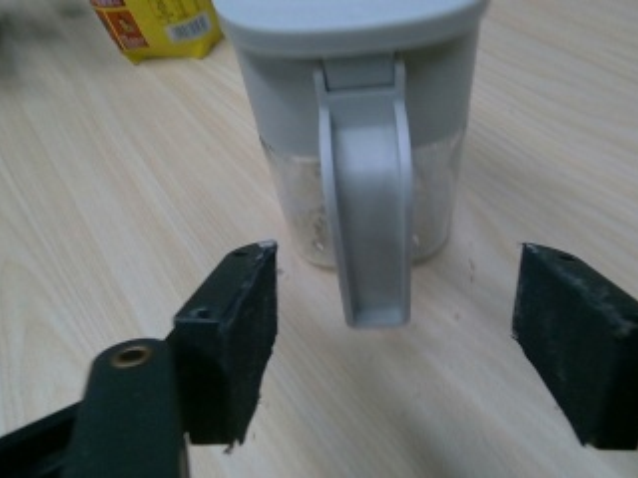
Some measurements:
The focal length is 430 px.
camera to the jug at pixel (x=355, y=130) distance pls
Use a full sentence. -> The z-distance from the camera to the jug at pixel (x=355, y=130) is 11.3 cm.
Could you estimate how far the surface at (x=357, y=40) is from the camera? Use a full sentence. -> Seen from the camera, the surface at (x=357, y=40) lies at a depth of 9.9 cm.
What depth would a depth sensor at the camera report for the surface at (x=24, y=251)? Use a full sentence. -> The camera is separated from the surface at (x=24, y=251) by 22.2 cm.
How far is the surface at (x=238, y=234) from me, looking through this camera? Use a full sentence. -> Along the camera's viewing axis, the surface at (x=238, y=234) is 21.2 cm out.
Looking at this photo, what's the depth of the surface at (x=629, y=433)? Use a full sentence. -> In camera coordinates, the surface at (x=629, y=433) has a depth of 6.8 cm.
